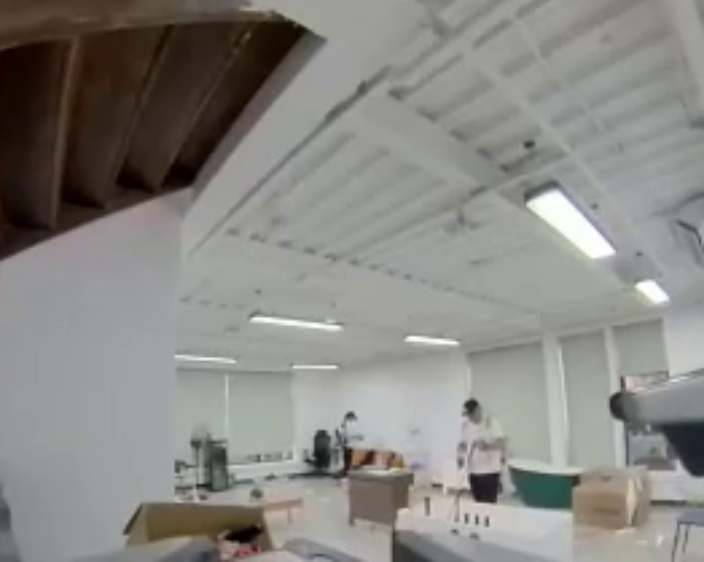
Estimate, in the real 3D scene, the distance from the spot at (326, 302) to the spot at (415, 219). Use feet. Roughly is fine. Return JSON.
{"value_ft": 6}
Would you say the spot at (530, 291) is behind the spot at (25, 466), depth-wise, from the camera's view? Return JSON.
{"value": true}
Which is nearer to the camera, would you say: the spot at (326, 302) or the spot at (415, 219)? Return JSON.
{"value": "spot at (415, 219)"}
How far off is the spot at (288, 404) from whoever took this picture, in feet? Roughly is fine. Return JSON.
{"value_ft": 20}
Ranking the spot at (251, 294) and the spot at (28, 275) by distance from the camera, which comes out farther? Return JSON.
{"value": "spot at (251, 294)"}
